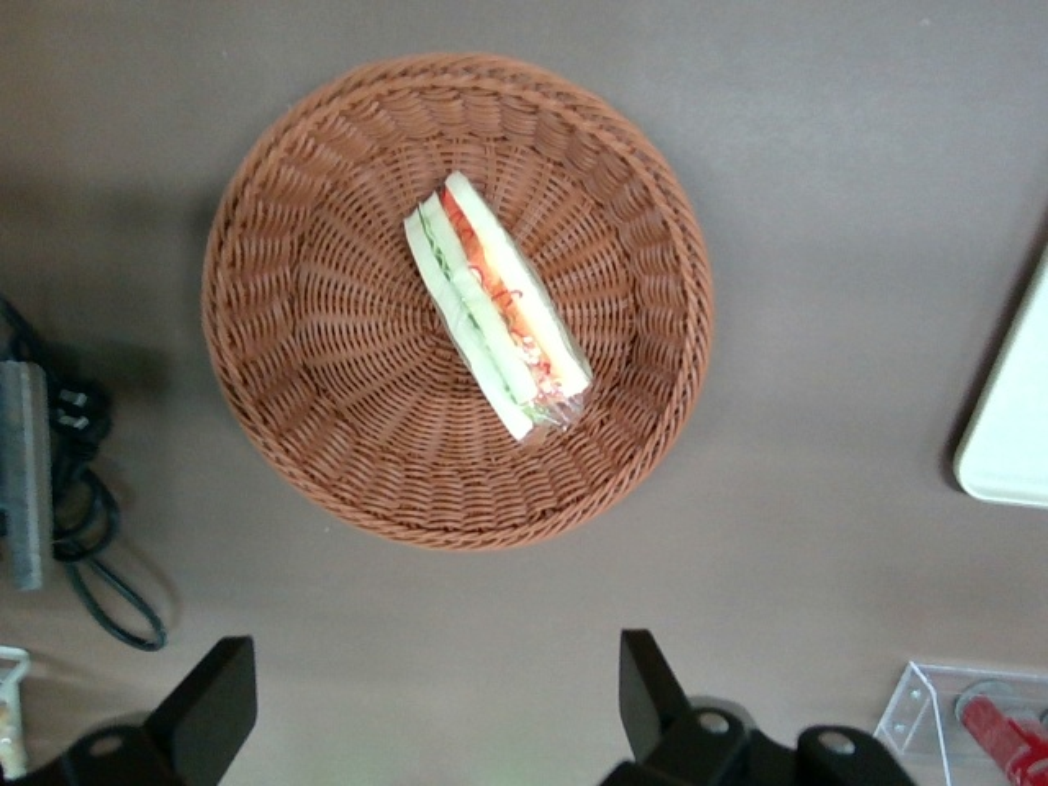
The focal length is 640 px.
**Planning a pinch grasp on the round reddish-brown basket at [344, 377]: how wide is it, in cm?**
28.5 cm.

